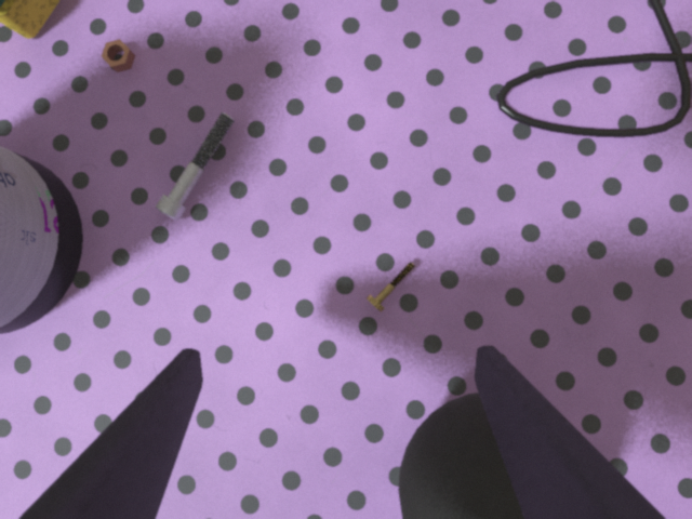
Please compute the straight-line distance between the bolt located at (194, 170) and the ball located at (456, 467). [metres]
0.128 metres.

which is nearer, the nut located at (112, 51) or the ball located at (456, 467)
The ball.

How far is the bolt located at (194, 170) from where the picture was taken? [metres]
0.177 metres.

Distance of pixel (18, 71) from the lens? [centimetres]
19.1 centimetres.

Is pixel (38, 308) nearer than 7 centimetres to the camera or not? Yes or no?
No.

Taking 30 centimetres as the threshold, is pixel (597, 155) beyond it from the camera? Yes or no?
No.

